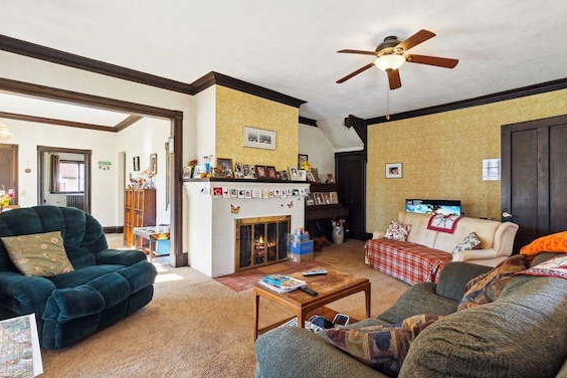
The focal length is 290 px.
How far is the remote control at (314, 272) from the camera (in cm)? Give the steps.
Edges: (302, 273), (327, 271)
Physical span across the line of sight ≈ 21.3 cm
Apparent span = √((327 − 302)² + (273 − 271)²) = 25 px
Depth = focal length × physical span / apparent span = 290 × 21.3 / 25 = 247.1 cm
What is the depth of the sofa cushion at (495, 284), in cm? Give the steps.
Edges: (458, 305), (529, 262)
Physical span across the line of sight ≈ 43.9 cm
Apparent span = √((529 − 458)² + (305 − 262)²) = 83 px
Depth = focal length × physical span / apparent span = 290 × 43.9 / 83 = 153.4 cm
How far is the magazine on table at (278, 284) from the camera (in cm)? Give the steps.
Edges: (263, 276), (305, 286)
Physical span across the line of sight ≈ 31.9 cm
Apparent span = √((305 − 263)² + (286 − 276)²) = 43 px
Depth = focal length × physical span / apparent span = 290 × 31.9 / 43 = 215.1 cm
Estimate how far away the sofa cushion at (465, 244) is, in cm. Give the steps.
Edges: (452, 253), (476, 234)
Physical span across the line of sight ≈ 35.5 cm
Apparent span = √((476 − 452)² + (253 − 234)²) = 31 px
Depth = focal length × physical span / apparent span = 290 × 35.5 / 31 = 332.1 cm
